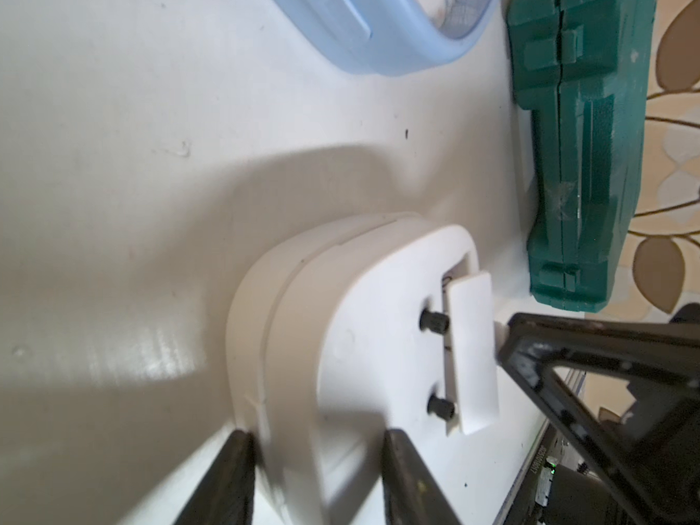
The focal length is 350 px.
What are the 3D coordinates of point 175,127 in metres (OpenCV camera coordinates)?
(-0.041, -0.030, 0.077)

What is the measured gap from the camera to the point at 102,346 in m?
0.07

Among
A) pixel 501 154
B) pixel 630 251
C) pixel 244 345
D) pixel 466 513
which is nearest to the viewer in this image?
pixel 244 345

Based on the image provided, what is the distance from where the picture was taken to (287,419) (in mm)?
80

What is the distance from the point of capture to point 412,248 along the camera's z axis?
0.10 m

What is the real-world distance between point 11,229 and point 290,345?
0.06 m

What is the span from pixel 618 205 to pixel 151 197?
0.33 meters

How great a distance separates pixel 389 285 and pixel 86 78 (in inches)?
3.08

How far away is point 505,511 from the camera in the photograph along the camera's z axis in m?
0.36

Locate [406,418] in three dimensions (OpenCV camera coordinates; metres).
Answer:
(0.016, 0.042, 0.104)

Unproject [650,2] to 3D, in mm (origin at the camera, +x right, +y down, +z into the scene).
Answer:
(219, -180, 272)

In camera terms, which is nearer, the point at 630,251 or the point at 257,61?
the point at 257,61

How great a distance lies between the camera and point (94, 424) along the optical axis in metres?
0.07

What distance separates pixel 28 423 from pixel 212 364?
0.04m

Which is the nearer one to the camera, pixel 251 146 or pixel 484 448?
pixel 251 146

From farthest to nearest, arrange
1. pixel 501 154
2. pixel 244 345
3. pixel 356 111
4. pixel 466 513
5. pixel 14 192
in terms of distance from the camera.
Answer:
pixel 466 513
pixel 501 154
pixel 356 111
pixel 244 345
pixel 14 192

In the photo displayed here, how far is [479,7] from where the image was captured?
4.15 inches

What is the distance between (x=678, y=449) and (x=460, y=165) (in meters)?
0.14

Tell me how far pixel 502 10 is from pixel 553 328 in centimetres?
18.1

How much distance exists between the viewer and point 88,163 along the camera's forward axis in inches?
2.59

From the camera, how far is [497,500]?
331 millimetres

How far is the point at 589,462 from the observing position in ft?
0.46

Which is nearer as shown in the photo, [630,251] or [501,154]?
[501,154]
